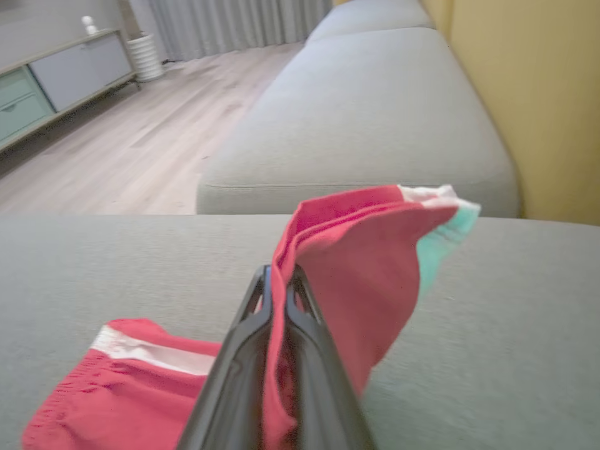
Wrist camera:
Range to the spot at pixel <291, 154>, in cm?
approx. 57.1 centimetres

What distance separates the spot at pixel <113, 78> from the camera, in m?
approx. 2.437 metres

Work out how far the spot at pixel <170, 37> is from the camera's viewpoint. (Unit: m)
approx. 3.375 metres

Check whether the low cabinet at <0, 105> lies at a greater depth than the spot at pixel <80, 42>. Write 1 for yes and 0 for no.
0

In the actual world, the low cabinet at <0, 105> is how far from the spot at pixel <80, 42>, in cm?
approx. 79.4 centimetres

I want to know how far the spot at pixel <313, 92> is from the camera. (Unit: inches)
approx. 30.5 inches

